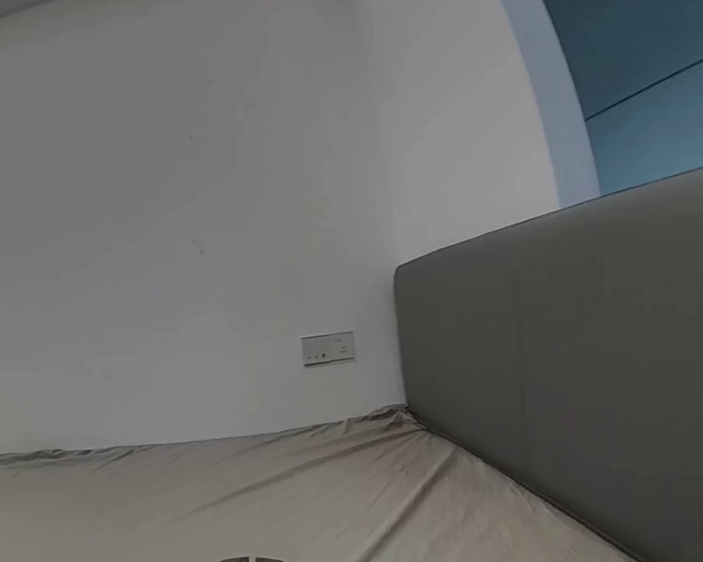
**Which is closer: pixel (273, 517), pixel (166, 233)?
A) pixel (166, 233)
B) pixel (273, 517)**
B) pixel (273, 517)

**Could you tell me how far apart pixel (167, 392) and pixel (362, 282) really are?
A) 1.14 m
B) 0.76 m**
B) 0.76 m

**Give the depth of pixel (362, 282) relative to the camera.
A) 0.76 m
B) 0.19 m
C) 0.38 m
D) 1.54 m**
D) 1.54 m

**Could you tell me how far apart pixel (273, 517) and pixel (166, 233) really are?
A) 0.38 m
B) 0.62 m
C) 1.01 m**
C) 1.01 m

